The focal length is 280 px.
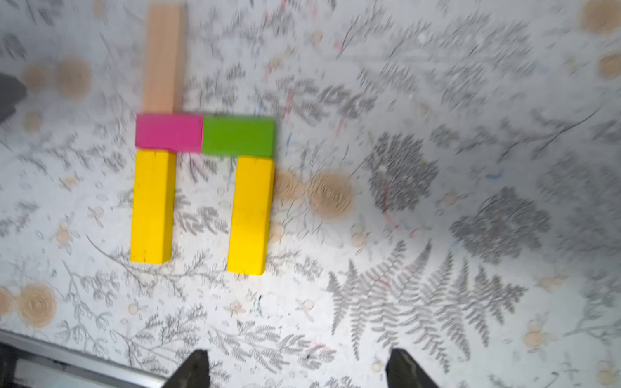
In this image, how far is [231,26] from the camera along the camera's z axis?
10.05 inches

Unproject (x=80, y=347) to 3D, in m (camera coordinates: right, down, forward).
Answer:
(-0.215, 0.134, 0.244)

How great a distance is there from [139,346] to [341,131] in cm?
25.7

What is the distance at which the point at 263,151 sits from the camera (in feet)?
0.759

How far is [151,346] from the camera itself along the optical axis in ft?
0.790

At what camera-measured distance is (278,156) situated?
246 millimetres

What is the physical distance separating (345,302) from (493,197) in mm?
145

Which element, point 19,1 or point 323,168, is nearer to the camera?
point 323,168

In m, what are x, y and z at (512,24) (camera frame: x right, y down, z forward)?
(0.164, -0.129, 0.240)

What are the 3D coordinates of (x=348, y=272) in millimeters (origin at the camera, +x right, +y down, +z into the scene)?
(32, 62, 236)

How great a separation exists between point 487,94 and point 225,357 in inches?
12.00

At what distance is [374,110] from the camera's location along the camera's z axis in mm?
242

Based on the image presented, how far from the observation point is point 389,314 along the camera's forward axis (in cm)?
23.2

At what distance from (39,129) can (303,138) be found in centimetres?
25.6

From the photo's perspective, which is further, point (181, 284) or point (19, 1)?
point (19, 1)

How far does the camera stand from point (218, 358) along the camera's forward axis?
23.7 cm

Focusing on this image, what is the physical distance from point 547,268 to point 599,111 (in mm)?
122

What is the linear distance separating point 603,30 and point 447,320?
24.8cm

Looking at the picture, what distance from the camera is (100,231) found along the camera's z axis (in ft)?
0.819

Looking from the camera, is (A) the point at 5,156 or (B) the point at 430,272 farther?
(A) the point at 5,156

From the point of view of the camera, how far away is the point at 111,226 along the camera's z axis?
0.819 ft
